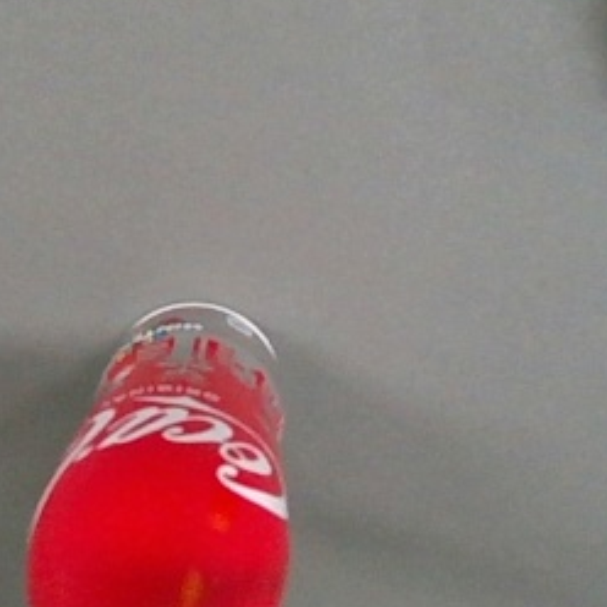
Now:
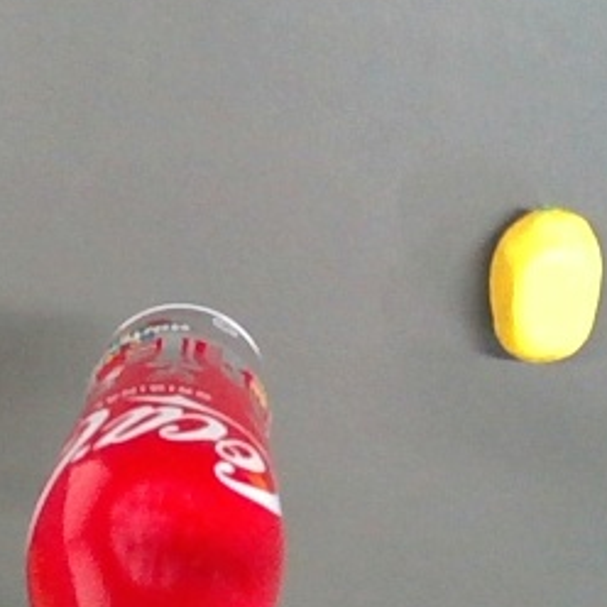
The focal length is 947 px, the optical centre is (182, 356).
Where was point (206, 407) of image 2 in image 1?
moved
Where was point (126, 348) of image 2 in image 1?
moved
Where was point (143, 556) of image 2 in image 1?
moved
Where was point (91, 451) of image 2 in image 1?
moved
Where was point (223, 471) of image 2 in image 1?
moved
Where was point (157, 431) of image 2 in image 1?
moved
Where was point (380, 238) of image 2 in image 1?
out of view
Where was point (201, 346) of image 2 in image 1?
moved
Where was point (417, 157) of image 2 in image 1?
out of view
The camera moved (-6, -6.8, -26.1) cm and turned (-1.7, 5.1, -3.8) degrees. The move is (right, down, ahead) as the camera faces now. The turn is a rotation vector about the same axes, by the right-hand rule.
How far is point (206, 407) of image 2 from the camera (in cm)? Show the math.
Same point in image 1: it moved, so can't triangulate
Depth by eye ≈ 19.3 cm
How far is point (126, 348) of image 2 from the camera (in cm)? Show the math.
Same point in image 1: it moved, so can't triangulate
Depth by eye ≈ 23.7 cm
